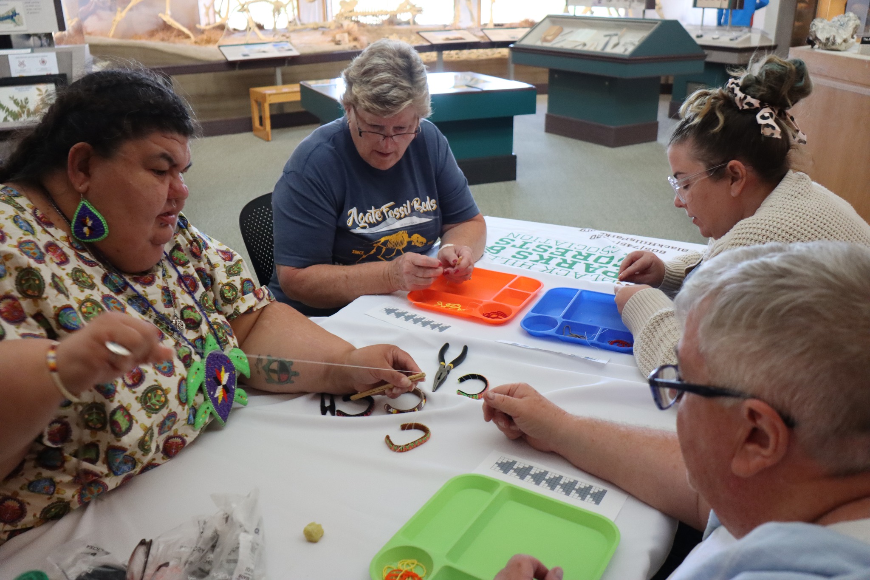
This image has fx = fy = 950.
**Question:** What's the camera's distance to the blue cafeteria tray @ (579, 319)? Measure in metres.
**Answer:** About 2.227 m.

